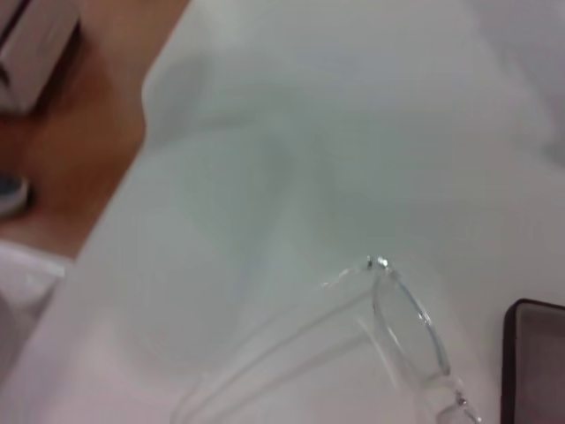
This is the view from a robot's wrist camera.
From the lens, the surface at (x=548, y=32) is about 17.9 inches away.
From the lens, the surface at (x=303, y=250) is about 13.6 inches away.
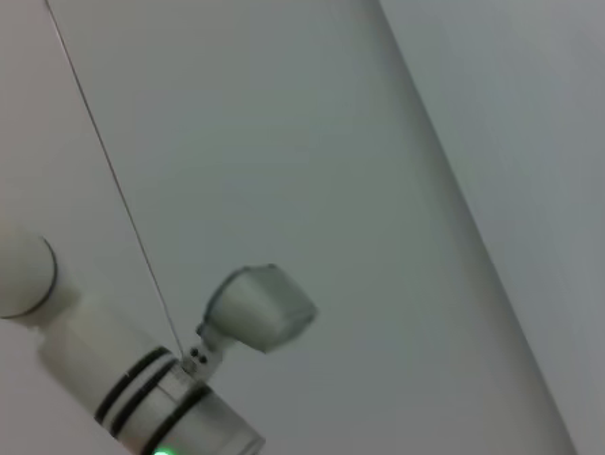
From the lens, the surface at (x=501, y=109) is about 34.7 inches away.
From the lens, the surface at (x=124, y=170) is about 37.2 inches away.
